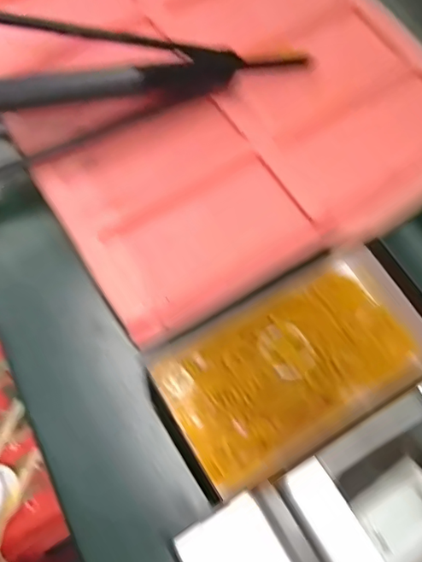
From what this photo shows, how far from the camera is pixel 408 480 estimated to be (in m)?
0.261

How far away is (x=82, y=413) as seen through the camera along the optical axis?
41.0 centimetres

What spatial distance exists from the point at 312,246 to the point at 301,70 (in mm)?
175

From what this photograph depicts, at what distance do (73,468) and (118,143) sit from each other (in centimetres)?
27.6

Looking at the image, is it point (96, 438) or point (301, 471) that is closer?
point (301, 471)

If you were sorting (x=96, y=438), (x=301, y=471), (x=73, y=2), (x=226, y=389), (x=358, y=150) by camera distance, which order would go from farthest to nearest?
(x=73, y=2)
(x=358, y=150)
(x=96, y=438)
(x=226, y=389)
(x=301, y=471)

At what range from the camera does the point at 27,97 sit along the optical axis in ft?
1.237

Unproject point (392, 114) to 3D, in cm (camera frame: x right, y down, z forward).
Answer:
(16.3, -14.9, 47.1)

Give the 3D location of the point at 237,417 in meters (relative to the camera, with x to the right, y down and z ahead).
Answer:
(0.018, 0.098, 0.366)

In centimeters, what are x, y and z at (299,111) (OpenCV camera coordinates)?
(7.9, -15.3, 46.9)

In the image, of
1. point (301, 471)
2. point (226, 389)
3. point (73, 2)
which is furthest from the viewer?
point (73, 2)

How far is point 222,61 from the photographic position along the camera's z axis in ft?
1.518

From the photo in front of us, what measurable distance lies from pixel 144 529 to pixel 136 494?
0.026m

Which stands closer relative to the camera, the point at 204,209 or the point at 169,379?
the point at 169,379

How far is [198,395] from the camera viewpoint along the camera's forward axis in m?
0.373

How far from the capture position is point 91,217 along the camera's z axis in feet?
1.360

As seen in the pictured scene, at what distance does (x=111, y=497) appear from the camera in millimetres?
406

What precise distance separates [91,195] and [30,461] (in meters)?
0.355

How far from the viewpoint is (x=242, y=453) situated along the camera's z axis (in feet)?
1.175

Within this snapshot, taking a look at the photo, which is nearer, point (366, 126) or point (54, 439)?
point (54, 439)

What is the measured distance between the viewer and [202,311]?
400 mm

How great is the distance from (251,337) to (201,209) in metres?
0.124

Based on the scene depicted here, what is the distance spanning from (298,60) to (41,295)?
32.1 cm
